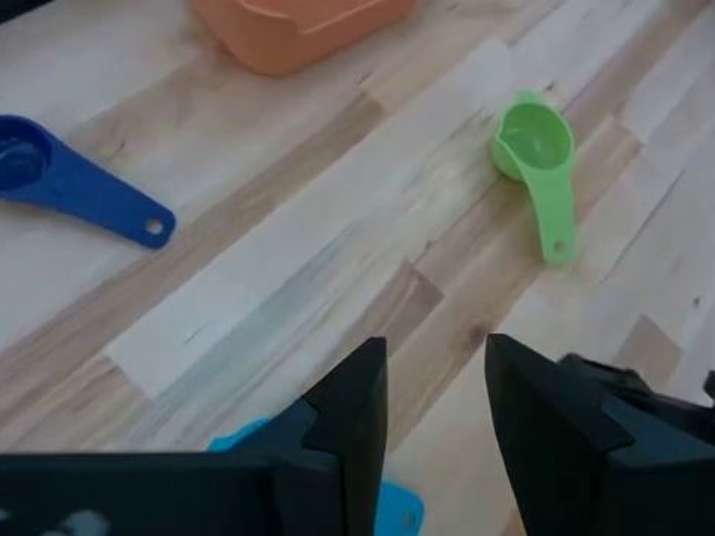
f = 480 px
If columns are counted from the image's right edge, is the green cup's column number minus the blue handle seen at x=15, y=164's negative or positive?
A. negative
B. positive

A. negative

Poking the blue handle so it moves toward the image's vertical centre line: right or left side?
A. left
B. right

A. left

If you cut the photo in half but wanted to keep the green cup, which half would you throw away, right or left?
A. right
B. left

B. left

